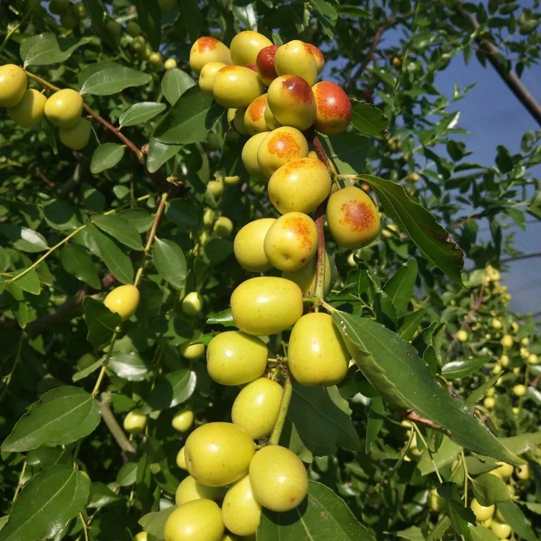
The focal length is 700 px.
<question>How far is the small unripe fruit at column 266, row 305 from me, looking through this camera? Report lengths in centimetres. Round it.</question>
<answer>24 centimeters.</answer>
<question>Which has the larger depth value, the spot at pixel column 362, row 289 or the spot at pixel column 397, row 370?</question>
<answer>The spot at pixel column 362, row 289.</answer>
<question>Let me check the distance from the small unripe fruit at column 266, row 305 to the spot at pixel column 397, row 370. Report lengths in centimetres. Round it.</question>
<answer>5 centimeters.</answer>
<question>Now find how far the green leaf at column 413, row 383 is from the orange-spotted jujube at column 352, row 218. Report lengths in centimetres. Round it.</question>
<answer>6 centimeters.</answer>
<question>The orange-spotted jujube at column 352, row 218 is less than 10 centimeters from camera, true? (yes/no)</question>
<answer>No.</answer>
<question>How much distance separates the camera from the green leaf at column 413, row 383? Report lengths in centimetres. Round it.</question>
<answer>22 centimeters.</answer>
